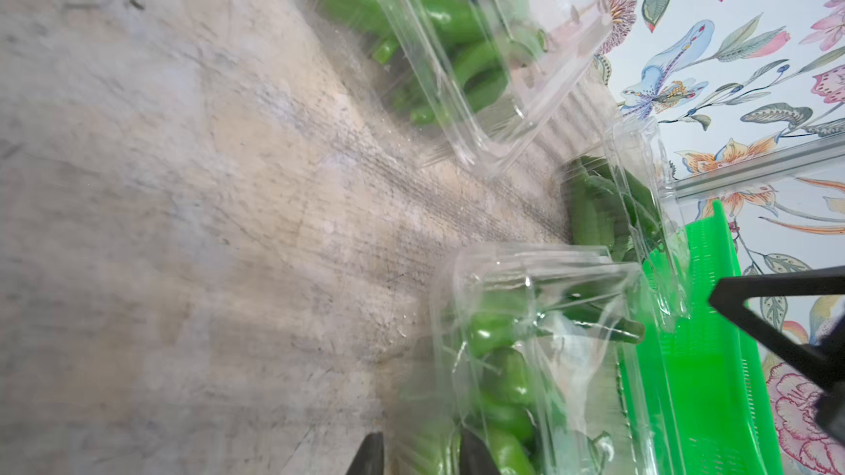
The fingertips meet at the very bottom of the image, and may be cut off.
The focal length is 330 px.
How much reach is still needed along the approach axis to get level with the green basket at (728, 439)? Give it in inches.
4.5 in
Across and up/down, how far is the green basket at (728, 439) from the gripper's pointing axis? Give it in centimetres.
right 24.4 cm / down 14.6 cm
